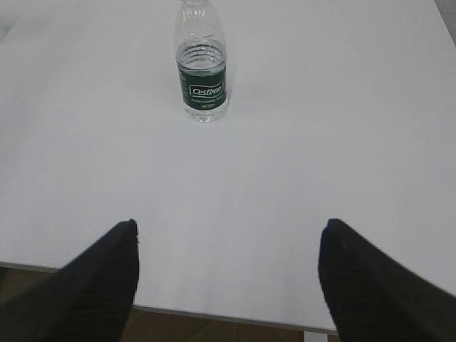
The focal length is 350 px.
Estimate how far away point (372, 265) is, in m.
0.09
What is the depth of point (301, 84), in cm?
50.5
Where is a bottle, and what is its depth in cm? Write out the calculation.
Location: (200, 46)
Opposite edges: (177, 61), (225, 60)
Apparent span = √((225 − 177)² + (61 − 60)²) = 48 px
True span ≈ 5.5 cm
Depth = focal length × true span / apparent span = 350 × 5.5 / 48 = 40.1 cm
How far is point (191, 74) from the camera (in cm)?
40.0
